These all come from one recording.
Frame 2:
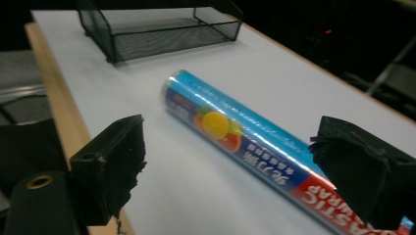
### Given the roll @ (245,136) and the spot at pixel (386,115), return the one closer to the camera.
the roll @ (245,136)

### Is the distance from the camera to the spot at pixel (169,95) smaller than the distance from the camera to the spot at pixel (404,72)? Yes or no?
yes

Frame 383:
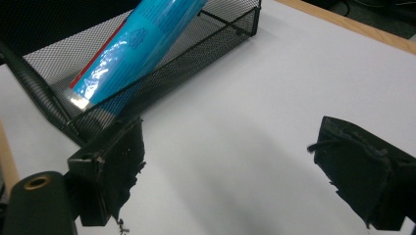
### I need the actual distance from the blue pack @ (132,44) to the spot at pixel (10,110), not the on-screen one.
approx. 228 mm

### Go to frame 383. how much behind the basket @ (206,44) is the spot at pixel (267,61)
approx. 45 mm

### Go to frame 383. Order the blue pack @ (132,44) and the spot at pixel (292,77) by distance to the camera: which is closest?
the blue pack @ (132,44)

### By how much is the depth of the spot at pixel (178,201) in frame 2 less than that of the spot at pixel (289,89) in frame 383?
72 mm

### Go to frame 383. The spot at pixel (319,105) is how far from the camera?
approx. 272 mm

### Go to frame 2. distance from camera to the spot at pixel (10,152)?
approx. 248 mm

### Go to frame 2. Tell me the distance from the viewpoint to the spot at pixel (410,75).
approx. 1422 mm

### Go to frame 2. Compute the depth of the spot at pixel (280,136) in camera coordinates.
approx. 226 mm

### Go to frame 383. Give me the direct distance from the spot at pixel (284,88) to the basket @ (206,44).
approx. 121 mm

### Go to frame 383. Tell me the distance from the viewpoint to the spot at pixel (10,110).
approx. 306 mm

